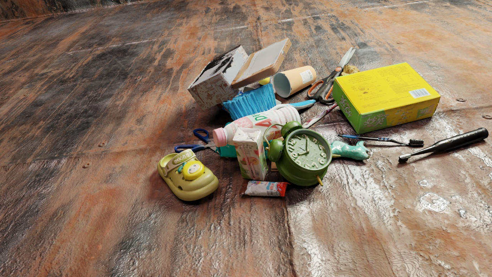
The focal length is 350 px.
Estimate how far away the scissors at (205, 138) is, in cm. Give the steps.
Opposite edges: (174, 147), (235, 152)
Actual span across the view ≈ 15.8 cm
Span in pixels = √((235 - 174)² + (152 - 147)²) = 61 px
Depth = focal length · actual span / span in pixels = 350 · 15.8 / 61 = 90.7 cm
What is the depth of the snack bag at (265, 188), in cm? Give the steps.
Opposite edges: (246, 188), (286, 189)
Actual span across the view ≈ 8.2 cm
Span in pixels = √((286 - 246)² + (189 - 188)²) = 40 px
Depth = focal length · actual span / span in pixels = 350 · 8.2 / 40 = 71.7 cm
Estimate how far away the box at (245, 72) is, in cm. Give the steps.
Opposite edges: (191, 96), (289, 39)
Actual span across the view ≈ 30.3 cm
Span in pixels = √((289 - 191)² + (96 - 39)²) = 113 px
Depth = focal length · actual span / span in pixels = 350 · 30.3 / 113 = 93.8 cm
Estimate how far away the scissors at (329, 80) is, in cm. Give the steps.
Opposite edges: (351, 47), (327, 104)
Actual span across the view ≈ 18.6 cm
Span in pixels = √((351 - 327)² + (104 - 47)²) = 62 px
Depth = focal length · actual span / span in pixels = 350 · 18.6 / 62 = 105.0 cm
